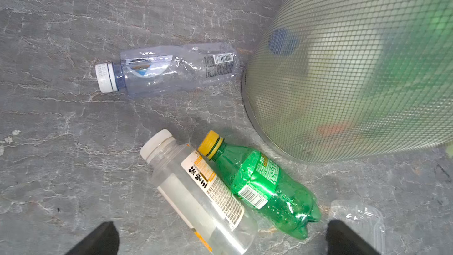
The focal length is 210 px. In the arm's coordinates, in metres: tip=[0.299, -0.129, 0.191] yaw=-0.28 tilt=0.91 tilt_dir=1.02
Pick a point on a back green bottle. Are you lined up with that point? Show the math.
Back green bottle: pixel (252, 175)
Where the gripper would land if it went straight down: (166, 221)
Offset right in the image: about 0.084 m
Offset up in the image: about 0.045 m
Image right, in the arm's axes = (cos(yaw), sin(yaw)) = (cos(-0.28), sin(-0.28)) = (0.961, -0.276)
Image up, in the arm's axes = (-sin(yaw), cos(yaw)) = (0.276, 0.961)
Move = offset right * image right + offset up * image up = 0.084 * (0.961, -0.276) + 0.045 * (0.276, 0.961) = (0.093, 0.020) m
New position = tip + move = (0.299, -0.129) + (0.093, 0.020) = (0.392, -0.109) m
Length of the move = sqrt(0.093^2 + 0.020^2) = 0.095 m
Lined up (within 0.02 m)? 0.095 >= 0.02, so no
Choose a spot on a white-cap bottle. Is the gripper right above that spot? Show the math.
White-cap bottle: pixel (195, 192)
Where the gripper would land if it went straight down: (166, 221)
Offset right in the image: about 0.020 m
Offset up in the image: about 0.027 m
Image right, in the arm's axes = (cos(yaw), sin(yaw)) = (cos(-0.28), sin(-0.28)) = (0.961, -0.276)
Image up, in the arm's axes = (-sin(yaw), cos(yaw)) = (0.276, 0.961)
Move = offset right * image right + offset up * image up = 0.020 * (0.961, -0.276) + 0.027 * (0.276, 0.961) = (0.027, 0.020) m
New position = tip + move = (0.299, -0.129) + (0.027, 0.020) = (0.326, -0.109) m
Length of the move = sqrt(0.027^2 + 0.020^2) = 0.034 m
Lined up (within 0.02 m)? 0.034 >= 0.02, so no
